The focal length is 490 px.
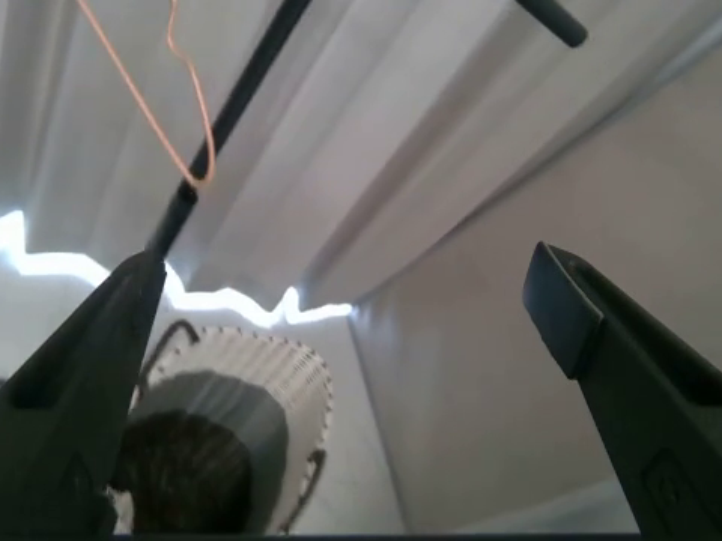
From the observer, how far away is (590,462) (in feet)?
3.664

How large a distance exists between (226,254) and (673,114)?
113.4cm

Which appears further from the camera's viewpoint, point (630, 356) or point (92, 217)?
point (92, 217)

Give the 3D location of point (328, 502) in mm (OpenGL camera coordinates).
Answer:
(-87, -616, -1281)

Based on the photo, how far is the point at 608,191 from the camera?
1.233 metres

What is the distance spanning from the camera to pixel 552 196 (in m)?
1.335

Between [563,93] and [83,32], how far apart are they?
102.2 centimetres

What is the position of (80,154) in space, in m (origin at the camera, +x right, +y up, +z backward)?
(-0.596, 0.249, -0.973)

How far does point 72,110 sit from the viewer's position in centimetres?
90.0

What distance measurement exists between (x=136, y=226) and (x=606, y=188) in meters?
1.146

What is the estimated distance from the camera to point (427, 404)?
145.2 cm

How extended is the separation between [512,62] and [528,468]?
93.4 cm

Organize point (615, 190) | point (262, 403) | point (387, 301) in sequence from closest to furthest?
point (262, 403) → point (615, 190) → point (387, 301)

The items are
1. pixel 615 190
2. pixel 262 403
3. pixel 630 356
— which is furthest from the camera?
pixel 615 190

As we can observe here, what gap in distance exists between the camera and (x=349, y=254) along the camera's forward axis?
1486 mm

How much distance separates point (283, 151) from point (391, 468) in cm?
98.1

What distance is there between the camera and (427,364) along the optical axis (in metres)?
1.486

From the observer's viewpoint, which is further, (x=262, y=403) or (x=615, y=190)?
(x=615, y=190)

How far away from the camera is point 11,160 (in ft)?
3.173

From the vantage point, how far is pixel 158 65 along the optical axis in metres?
0.869

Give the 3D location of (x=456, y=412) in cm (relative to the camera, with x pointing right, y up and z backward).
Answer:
(26.0, -39.3, -137.8)

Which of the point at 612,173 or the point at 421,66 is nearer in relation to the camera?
the point at 421,66

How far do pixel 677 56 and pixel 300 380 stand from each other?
1.116 metres
